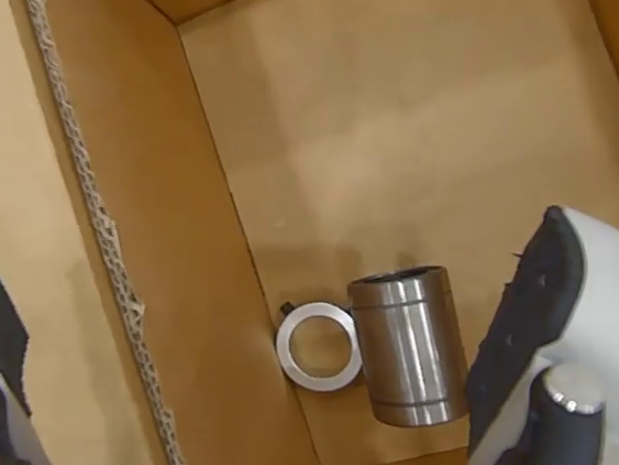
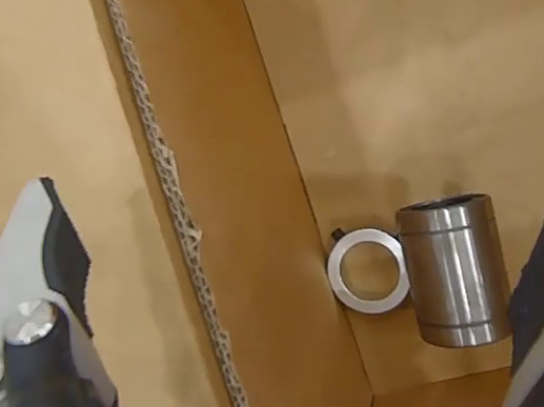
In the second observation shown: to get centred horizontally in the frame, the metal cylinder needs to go left.
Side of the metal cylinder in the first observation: right.
